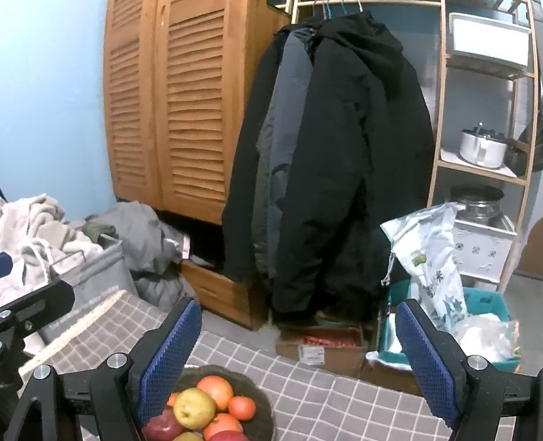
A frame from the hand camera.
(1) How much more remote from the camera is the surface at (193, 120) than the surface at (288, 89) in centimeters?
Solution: Around 20.1 cm, I think.
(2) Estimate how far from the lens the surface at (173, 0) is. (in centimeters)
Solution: 71.6 cm, roughly.
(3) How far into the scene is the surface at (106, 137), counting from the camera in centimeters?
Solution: I'd estimate 112.5 cm.
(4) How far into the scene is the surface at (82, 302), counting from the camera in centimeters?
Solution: About 59.2 cm.
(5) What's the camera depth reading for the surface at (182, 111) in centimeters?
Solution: 84.7 cm or so.
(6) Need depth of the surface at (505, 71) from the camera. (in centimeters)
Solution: Its depth is about 55.4 cm.
